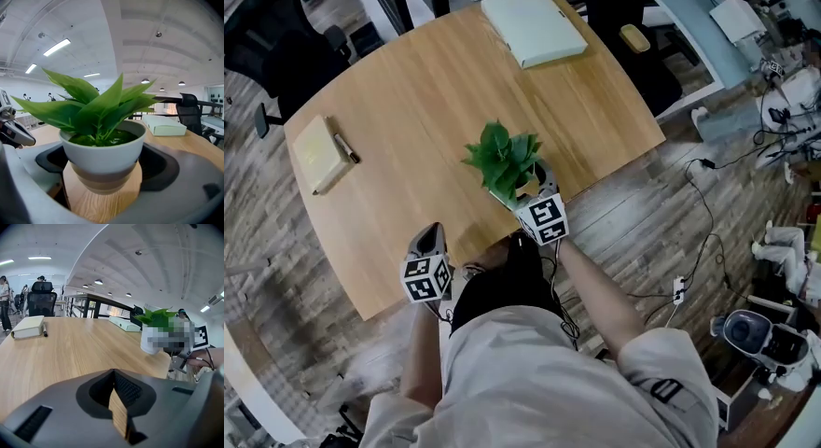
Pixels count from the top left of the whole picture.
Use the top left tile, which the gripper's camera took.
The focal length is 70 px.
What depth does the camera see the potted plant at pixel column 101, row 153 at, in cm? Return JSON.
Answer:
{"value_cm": 5.7}
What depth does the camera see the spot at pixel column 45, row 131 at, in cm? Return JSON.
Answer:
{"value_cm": 32.7}
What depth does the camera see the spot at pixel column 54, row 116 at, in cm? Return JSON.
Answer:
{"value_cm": 7.4}
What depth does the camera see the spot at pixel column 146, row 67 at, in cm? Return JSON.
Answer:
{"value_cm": 387.4}
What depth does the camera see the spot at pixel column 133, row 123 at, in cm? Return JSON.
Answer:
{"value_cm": 11.8}
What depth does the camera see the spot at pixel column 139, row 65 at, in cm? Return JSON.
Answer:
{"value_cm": 371.8}
